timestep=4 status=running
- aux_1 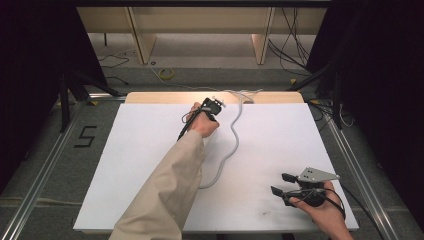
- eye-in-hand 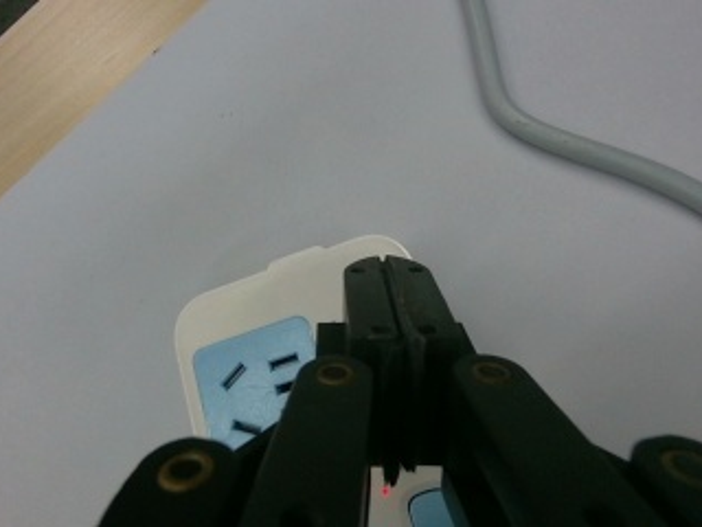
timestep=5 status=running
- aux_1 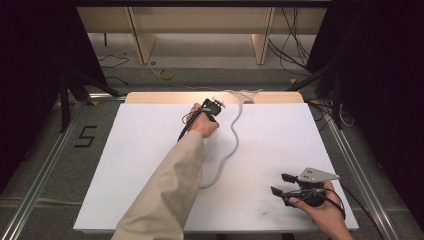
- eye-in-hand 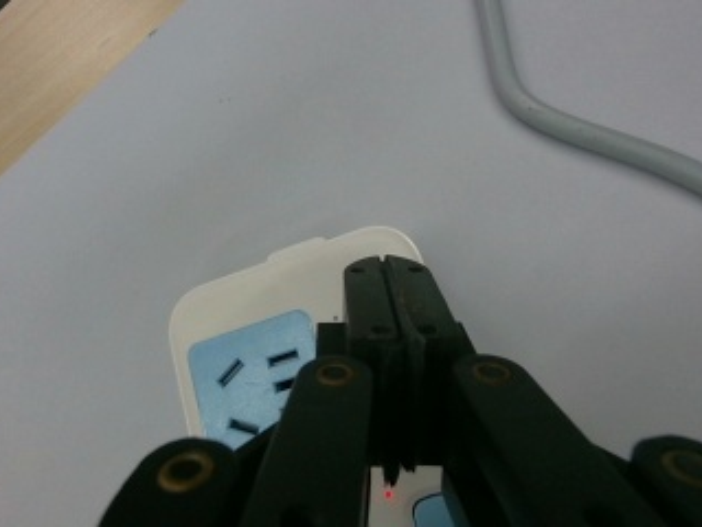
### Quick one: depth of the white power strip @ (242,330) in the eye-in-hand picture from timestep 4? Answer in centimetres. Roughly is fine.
13

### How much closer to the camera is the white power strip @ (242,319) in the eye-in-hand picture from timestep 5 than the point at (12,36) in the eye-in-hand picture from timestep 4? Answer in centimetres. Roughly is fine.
11

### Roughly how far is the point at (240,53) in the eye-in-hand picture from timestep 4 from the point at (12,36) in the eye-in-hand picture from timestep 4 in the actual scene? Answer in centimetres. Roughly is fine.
14

